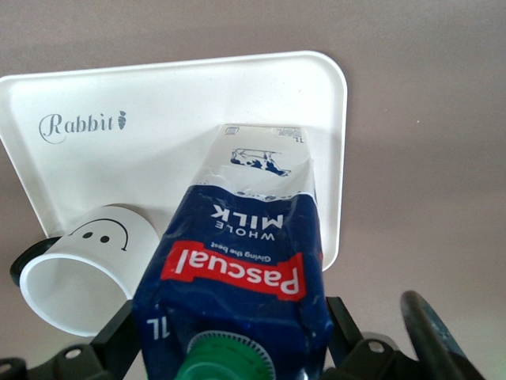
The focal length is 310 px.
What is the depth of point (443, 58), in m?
0.236
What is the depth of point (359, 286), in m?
0.346
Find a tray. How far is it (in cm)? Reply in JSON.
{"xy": [158, 103], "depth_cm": 26.5}
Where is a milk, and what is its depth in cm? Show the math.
Location: (245, 261)
Edge pixels: (155, 252), (322, 252)
Size in the image = 322 - 155 = 167 px
Actual size ≈ 7.1 cm
Depth = focal length × actual size / size in the image = 310 × 7.1 / 167 = 13.2 cm
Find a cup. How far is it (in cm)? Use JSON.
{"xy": [80, 273], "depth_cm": 29.7}
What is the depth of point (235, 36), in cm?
23.9
